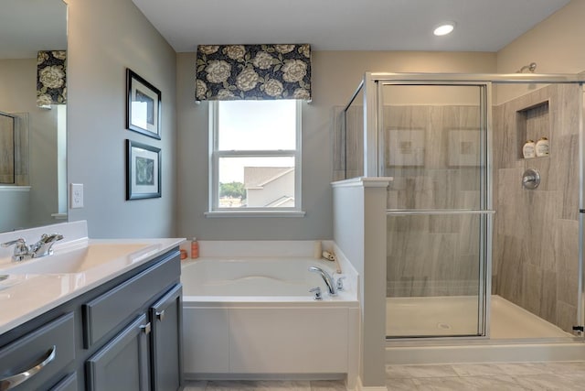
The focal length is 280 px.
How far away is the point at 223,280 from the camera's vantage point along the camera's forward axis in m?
2.54

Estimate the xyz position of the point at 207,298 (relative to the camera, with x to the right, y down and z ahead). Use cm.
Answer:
(-52, 63, 171)

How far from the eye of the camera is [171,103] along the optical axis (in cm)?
251

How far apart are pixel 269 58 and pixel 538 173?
2.45 m

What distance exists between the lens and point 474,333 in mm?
1979

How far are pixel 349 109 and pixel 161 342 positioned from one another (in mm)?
2172

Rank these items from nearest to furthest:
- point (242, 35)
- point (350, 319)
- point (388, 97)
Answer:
point (350, 319) < point (388, 97) < point (242, 35)

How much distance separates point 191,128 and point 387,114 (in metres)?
1.75

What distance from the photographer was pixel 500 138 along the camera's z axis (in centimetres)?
256

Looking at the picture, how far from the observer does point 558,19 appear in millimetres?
2084

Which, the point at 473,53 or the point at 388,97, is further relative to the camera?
the point at 473,53

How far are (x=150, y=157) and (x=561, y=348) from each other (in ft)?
10.5

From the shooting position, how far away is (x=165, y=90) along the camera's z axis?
2395mm

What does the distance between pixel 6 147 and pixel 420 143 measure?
8.09 feet

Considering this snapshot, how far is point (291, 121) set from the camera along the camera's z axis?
8.85 ft

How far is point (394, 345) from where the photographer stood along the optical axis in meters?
1.91

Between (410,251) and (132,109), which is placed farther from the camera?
(410,251)

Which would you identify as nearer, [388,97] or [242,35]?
[388,97]

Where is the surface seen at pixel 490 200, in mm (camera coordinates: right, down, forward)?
(1410, 39, 1988)

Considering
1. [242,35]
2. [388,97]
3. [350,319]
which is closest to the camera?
[350,319]

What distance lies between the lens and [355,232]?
1.75 metres

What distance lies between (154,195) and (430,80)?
220cm

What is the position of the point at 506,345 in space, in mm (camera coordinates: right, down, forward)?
(1467, 1026, 1910)
